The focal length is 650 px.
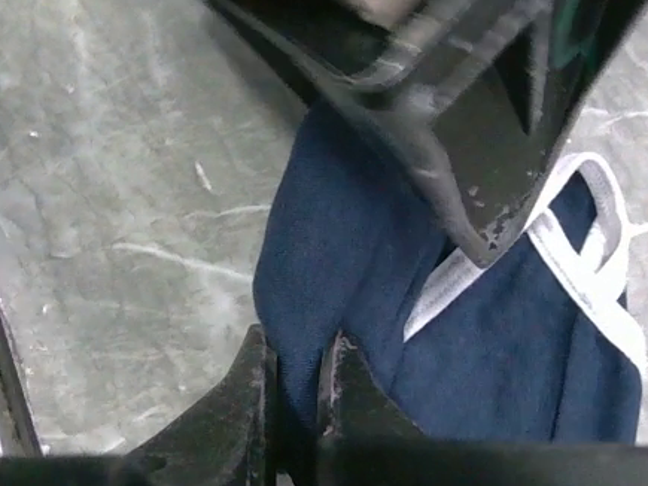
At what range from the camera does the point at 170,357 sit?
15.9cm

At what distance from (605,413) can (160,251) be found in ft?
0.41

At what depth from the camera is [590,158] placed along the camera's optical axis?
0.19 metres

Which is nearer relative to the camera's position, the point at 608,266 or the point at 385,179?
the point at 385,179

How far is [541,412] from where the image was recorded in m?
0.17

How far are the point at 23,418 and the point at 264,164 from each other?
8.5cm

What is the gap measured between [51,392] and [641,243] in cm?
16.6

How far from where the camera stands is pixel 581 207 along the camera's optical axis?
0.18 m

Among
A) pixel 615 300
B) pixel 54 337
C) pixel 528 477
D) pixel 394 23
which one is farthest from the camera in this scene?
pixel 615 300

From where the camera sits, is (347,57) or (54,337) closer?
(347,57)

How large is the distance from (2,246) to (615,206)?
0.17 m

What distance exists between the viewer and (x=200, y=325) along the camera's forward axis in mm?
162

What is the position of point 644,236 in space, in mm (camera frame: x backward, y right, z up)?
(-189, 95, 2)

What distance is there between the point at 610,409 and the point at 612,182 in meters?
0.07

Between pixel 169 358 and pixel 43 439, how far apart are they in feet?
0.11

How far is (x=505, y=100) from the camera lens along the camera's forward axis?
0.11m

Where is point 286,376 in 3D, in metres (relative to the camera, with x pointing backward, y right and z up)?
(-0.118, -0.007, -0.024)

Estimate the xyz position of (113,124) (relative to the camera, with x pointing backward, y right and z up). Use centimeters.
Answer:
(-16.6, -5.3, 3.0)

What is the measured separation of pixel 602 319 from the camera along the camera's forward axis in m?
0.17

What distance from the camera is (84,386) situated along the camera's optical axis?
0.507 feet

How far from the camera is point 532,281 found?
0.577 ft

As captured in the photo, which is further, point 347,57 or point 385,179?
point 385,179

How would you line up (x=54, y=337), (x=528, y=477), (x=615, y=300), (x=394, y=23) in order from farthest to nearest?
(x=615, y=300) > (x=54, y=337) > (x=394, y=23) > (x=528, y=477)
